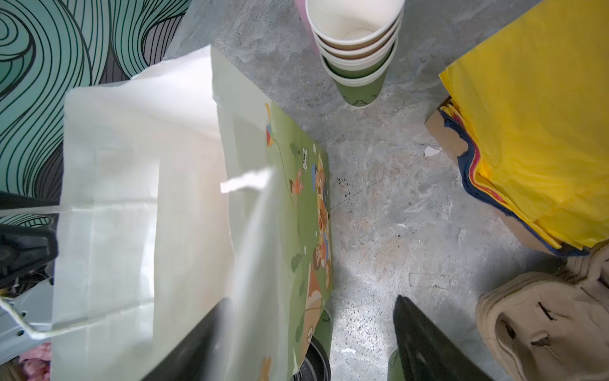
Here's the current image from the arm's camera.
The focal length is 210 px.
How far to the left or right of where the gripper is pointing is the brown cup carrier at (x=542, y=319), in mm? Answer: right: 271mm
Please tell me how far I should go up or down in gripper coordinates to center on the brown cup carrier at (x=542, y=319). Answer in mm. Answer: down: 153mm
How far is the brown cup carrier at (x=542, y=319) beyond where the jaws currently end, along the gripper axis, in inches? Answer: 3.9in
